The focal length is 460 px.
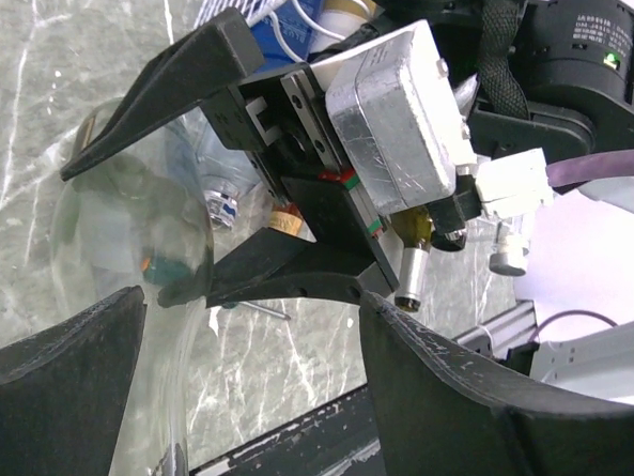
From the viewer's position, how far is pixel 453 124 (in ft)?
0.44

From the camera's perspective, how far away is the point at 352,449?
1.651 ft

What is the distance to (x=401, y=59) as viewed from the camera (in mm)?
121

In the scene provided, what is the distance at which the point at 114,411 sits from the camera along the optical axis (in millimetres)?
116

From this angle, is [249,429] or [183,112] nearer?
[183,112]

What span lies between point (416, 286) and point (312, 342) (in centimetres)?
13.5

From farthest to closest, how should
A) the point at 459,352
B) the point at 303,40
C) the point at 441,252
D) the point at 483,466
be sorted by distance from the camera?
the point at 441,252 > the point at 303,40 > the point at 459,352 > the point at 483,466

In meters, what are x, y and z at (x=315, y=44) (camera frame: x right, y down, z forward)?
(-0.002, -0.162, 0.389)

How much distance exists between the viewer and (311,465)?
459 mm

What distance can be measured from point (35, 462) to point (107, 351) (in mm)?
36

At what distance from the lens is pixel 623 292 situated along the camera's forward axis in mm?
771

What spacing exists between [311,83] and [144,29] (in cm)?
27.0

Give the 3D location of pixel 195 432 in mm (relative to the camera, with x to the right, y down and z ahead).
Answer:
(-102, 162, 373)

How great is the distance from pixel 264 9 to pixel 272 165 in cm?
11.8

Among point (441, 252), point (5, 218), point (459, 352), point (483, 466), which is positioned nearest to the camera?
point (483, 466)

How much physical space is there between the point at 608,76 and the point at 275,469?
39.5 cm

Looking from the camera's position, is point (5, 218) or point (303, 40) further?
point (303, 40)

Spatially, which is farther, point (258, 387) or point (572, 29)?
point (258, 387)

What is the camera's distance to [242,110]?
209 millimetres

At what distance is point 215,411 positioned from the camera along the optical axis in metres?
0.39

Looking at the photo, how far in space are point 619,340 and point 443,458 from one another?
43.1 cm

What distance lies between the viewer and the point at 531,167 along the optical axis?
13.6cm

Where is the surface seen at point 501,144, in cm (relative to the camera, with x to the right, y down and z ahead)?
(8.5, -4.3, 22.2)
